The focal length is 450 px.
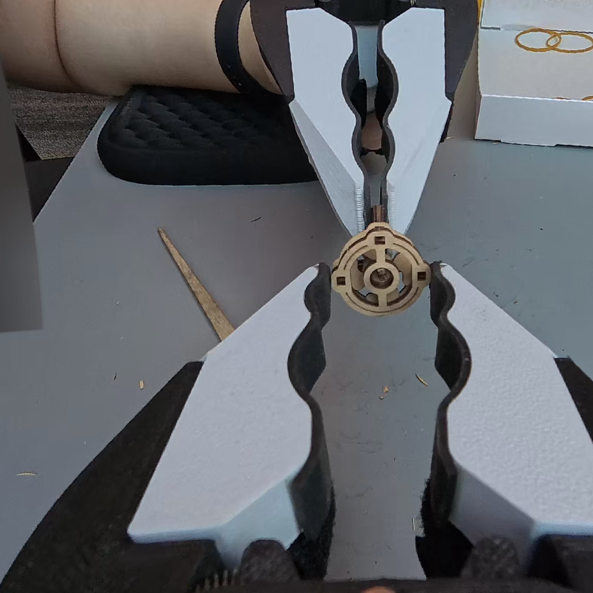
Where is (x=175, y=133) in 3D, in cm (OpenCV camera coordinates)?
(-7.5, -10.8, 32.5)

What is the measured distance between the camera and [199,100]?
1.166 feet

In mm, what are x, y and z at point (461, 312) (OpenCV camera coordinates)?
(41, 4, 102)

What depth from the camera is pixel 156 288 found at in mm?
265

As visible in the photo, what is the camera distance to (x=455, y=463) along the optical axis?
0.068 meters

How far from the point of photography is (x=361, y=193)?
0.518ft

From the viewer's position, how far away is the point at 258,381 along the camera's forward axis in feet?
0.300

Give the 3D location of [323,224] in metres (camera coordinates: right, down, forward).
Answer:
(0.020, -0.043, 0.274)

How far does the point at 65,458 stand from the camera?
0.212m

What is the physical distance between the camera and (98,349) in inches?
9.68

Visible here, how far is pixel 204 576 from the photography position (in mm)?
62

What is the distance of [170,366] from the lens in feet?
0.760
